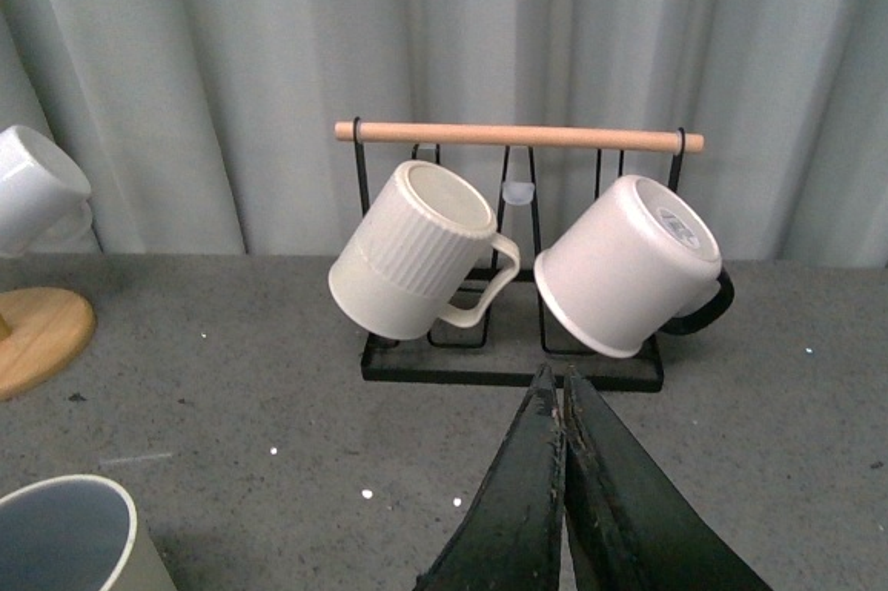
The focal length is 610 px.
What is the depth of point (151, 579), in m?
0.27
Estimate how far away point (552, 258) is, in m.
0.40
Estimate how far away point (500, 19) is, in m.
0.48
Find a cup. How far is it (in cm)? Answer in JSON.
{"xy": [427, 226], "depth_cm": 36.6}
